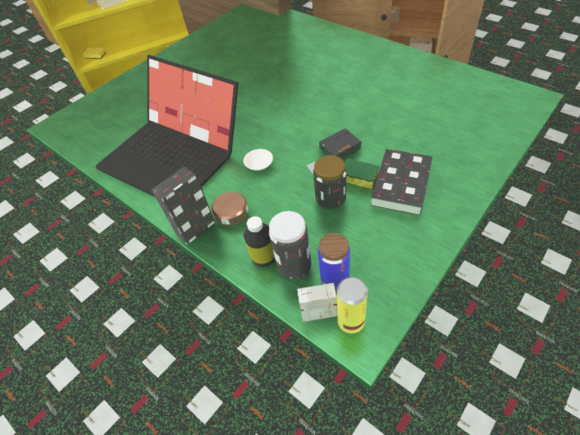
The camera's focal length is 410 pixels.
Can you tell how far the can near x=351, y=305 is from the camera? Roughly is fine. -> about 0.69 m
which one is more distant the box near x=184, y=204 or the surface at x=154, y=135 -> the surface at x=154, y=135
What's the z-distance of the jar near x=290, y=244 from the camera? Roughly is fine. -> about 0.77 m
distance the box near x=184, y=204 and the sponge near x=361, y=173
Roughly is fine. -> about 0.43 m
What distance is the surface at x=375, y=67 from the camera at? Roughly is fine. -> about 1.34 m
